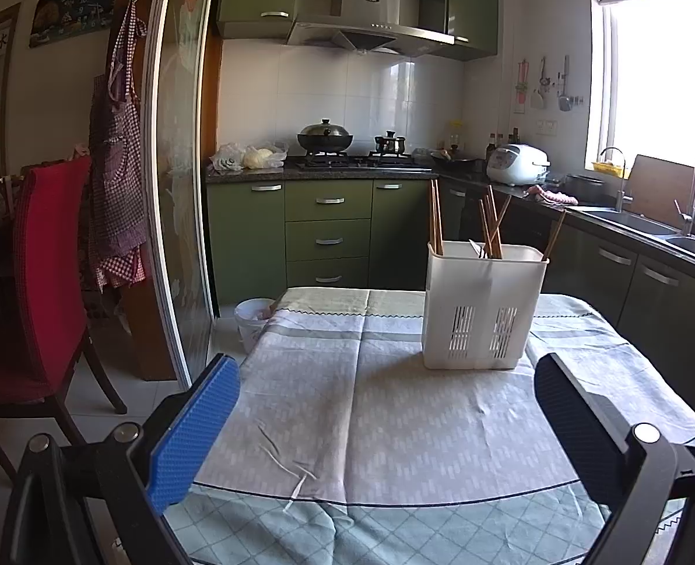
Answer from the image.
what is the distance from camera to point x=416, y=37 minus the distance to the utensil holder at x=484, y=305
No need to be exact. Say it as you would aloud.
One hundred twenty-seven centimetres
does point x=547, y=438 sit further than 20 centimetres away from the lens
Yep
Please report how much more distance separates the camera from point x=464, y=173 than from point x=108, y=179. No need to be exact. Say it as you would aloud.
Ninety-eight centimetres
